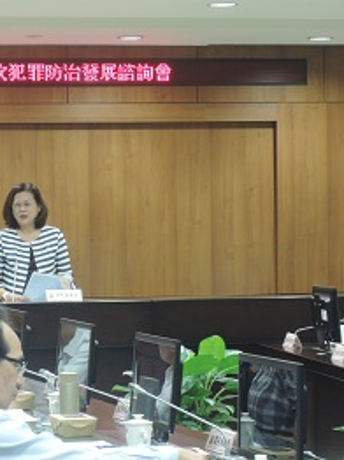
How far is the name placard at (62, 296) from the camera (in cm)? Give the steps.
Edges: (45, 296), (82, 295)
Physical span: about 20.4 cm
Span in the image = sqrt((82 - 45)^2 + (296 - 295)^2) = 37 px
Focal length: about 2130 px
Distance = focal length * physical span / span in the image = 2130 * 20.4 / 37 = 1174.4 cm
